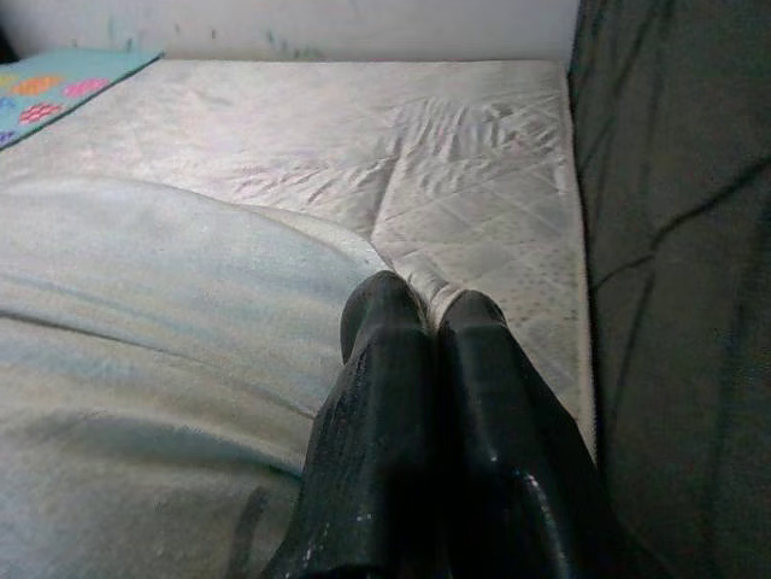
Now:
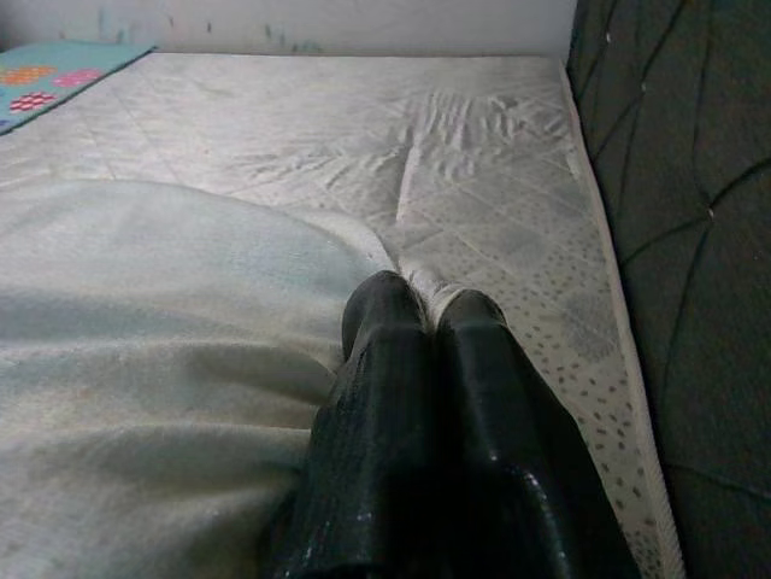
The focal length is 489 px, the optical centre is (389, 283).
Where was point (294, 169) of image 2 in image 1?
[279, 183]
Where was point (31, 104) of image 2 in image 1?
[39, 114]
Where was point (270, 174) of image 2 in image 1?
[255, 188]
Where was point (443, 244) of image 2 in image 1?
[415, 264]
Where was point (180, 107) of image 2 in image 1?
[178, 117]
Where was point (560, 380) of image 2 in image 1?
hidden
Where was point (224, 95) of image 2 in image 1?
[222, 104]
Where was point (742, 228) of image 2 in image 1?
[673, 278]
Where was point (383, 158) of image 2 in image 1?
[368, 171]
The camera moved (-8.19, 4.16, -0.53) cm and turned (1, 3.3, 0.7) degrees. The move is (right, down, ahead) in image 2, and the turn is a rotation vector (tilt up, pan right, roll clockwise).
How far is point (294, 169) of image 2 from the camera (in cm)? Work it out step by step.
Match in image 1: (279, 183)
Lens distortion: small
Without the rotation = (279, 183) rotated by (-1, -3.3, -0.7) degrees = (248, 192)
Shift in x = 248 − 294 = -46 px
Pixels from centre = 248 − 389 = -141 px
Depth = (focal length × move right − pixels from centre × move ahead) / shift = (489 × (-8.19) − (-141) × (-0.53)) / (-46) = (-4004.91 − 74.73) / (-46) = -4079.64 / (-46) = 88.7 cm
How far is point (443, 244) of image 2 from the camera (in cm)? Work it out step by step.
Match in image 1: (415, 264)
Lens distortion: small
Without the rotation = (415, 264) rotated by (-1, -3.3, -0.7) degrees = (387, 272)
Shift in x = 387 − 443 = -56 px
Pixels from centre = 387 − 389 = -2 px
Depth = (focal length × move right − pixels from centre × move ahead) / shift = (489 × (-8.19) − (-2) × (-0.53)) / (-56) = (-4004.91 − 1.06) / (-56) = -4005.97 / (-56) = 71.5 cm
